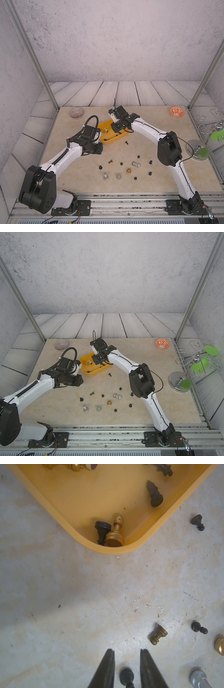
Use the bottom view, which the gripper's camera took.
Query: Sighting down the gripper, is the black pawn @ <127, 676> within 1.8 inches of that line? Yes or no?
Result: No.
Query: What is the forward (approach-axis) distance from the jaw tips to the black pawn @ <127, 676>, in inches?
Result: 1.5 inches.
